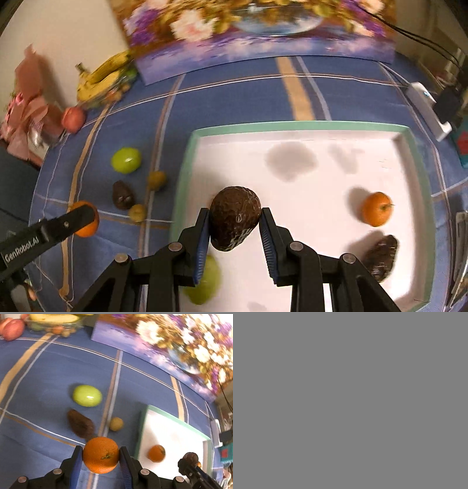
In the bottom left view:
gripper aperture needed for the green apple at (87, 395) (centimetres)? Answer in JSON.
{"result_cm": 3.8}
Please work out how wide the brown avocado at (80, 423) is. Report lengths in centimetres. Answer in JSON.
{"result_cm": 3.2}
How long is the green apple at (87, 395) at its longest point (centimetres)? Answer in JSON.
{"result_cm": 5.4}
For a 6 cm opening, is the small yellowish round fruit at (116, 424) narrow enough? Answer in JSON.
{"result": true}
